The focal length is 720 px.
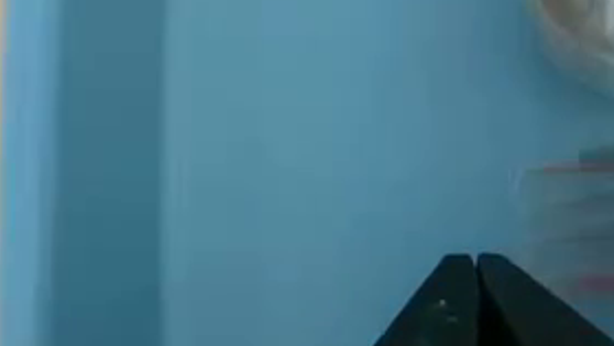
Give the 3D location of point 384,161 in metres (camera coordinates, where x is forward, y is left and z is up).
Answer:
(0.142, -0.016, 0.002)

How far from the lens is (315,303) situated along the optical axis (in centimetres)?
14.2

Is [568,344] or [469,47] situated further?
[469,47]

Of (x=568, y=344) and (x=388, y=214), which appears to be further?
(x=388, y=214)

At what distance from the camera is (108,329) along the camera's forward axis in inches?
5.43

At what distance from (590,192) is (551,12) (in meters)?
0.036

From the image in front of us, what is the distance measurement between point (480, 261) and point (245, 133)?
2.42 inches

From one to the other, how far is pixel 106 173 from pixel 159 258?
0.066 feet

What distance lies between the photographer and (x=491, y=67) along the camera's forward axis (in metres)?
0.140

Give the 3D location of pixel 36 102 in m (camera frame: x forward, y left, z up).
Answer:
(0.130, 0.046, 0.012)

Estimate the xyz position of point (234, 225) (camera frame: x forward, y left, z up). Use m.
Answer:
(0.146, 0.014, -0.011)

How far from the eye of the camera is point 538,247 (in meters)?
0.136

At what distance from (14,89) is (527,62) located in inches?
3.73

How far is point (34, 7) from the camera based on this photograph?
0.132 meters

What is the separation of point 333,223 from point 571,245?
0.047m

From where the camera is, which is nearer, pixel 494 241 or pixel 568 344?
pixel 568 344

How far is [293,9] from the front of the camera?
14.7 cm

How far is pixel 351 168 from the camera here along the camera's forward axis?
0.469 feet

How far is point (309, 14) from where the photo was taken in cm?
14.7

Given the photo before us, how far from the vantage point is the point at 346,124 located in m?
0.144

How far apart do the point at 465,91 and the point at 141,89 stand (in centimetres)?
6.4
